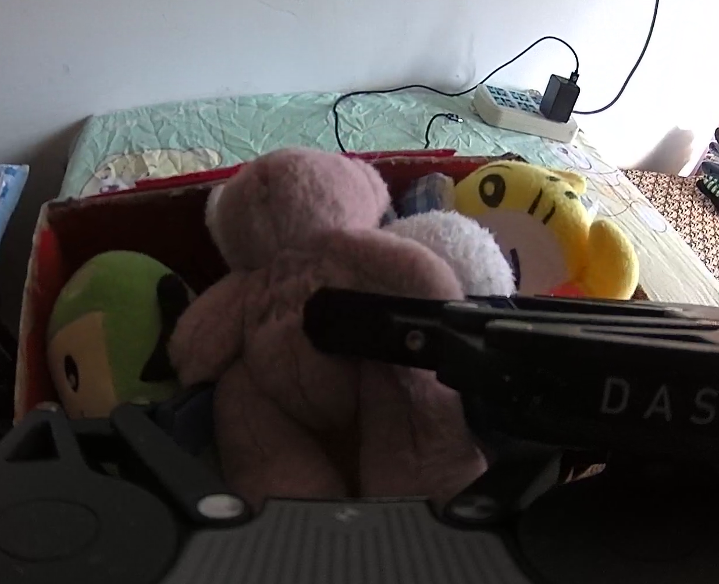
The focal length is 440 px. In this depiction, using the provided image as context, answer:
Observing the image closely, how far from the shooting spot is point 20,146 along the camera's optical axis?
1.425 feet

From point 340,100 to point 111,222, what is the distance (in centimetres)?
44.5

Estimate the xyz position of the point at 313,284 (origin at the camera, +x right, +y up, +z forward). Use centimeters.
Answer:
(-1.2, 0.2, 11.9)

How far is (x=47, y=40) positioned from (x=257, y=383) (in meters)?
0.535

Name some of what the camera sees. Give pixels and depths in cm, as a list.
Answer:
- green plush (116, 325): 12.6 cm
- charger (560, 98): 53.7 cm
- red cardboard box (46, 238): 15.8 cm
- green bedsheet (249, 127): 47.5 cm
- pink plush bear (278, 353): 11.6 cm

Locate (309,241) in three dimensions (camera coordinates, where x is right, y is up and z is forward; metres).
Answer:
(-0.014, 0.014, 0.122)

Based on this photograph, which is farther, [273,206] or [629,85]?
[629,85]

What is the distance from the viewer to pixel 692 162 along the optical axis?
1.077 m

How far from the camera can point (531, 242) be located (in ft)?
0.663

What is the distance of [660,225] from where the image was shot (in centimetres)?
50.1

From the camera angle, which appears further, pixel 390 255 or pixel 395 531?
pixel 390 255

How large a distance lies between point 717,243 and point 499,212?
97.5cm

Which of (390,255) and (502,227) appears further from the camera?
(502,227)

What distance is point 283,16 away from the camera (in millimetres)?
465

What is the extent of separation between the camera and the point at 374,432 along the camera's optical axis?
0.381 ft

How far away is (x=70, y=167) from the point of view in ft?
1.255

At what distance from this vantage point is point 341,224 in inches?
4.95
